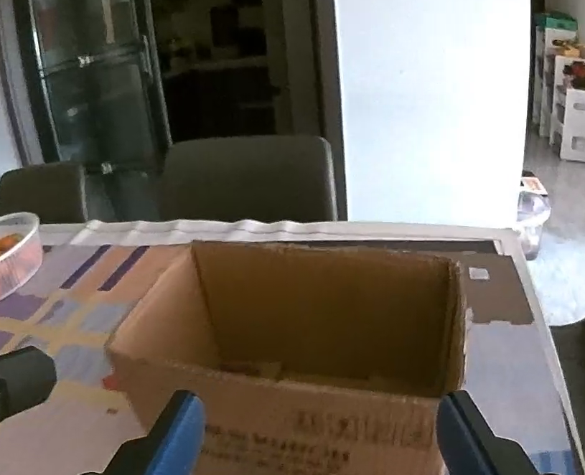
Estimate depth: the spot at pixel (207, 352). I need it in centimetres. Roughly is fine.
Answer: The camera is 42 cm from the spot at pixel (207, 352).
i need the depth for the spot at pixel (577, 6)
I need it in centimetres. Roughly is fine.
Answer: That's 289 cm.
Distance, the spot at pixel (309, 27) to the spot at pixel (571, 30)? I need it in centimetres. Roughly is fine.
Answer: 309 cm
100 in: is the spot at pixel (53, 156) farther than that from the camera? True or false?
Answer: False
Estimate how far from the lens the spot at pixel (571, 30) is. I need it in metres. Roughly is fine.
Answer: 3.04 m from the camera.
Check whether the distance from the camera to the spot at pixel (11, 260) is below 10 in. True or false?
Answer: False
